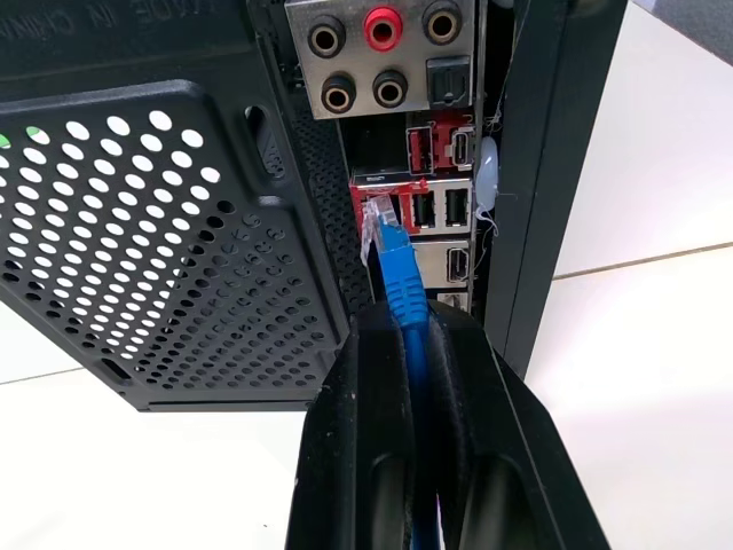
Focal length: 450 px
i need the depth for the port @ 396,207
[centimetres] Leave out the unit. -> 12.8
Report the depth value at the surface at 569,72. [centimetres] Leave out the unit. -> 9.3
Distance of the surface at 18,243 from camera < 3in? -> nope
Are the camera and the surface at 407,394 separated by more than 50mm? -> yep
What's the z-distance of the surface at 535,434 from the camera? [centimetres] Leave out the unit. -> 6.1
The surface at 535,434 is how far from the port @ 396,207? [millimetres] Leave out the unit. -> 80
